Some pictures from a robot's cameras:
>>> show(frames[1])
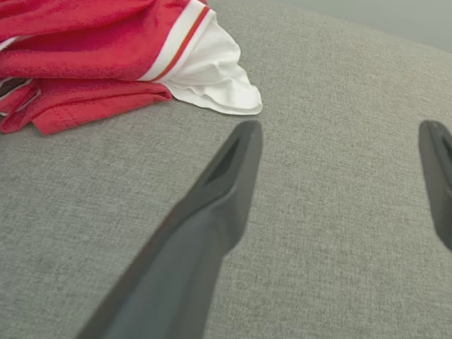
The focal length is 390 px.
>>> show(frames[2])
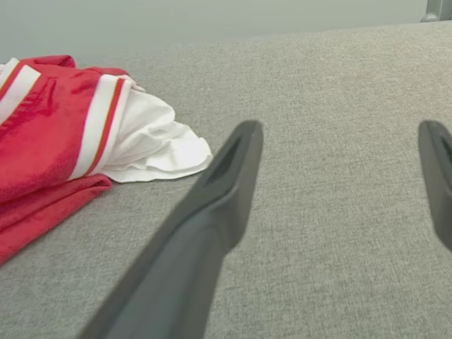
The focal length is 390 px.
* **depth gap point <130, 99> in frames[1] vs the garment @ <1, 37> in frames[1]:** 37 millimetres
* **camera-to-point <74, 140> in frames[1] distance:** 251 millimetres
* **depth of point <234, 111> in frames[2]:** 299 millimetres
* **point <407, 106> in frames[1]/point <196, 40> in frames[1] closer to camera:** point <196, 40> in frames[1]
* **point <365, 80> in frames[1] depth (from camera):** 324 millimetres
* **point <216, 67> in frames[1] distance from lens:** 263 millimetres
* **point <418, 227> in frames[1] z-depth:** 230 millimetres
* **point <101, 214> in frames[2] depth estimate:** 251 millimetres
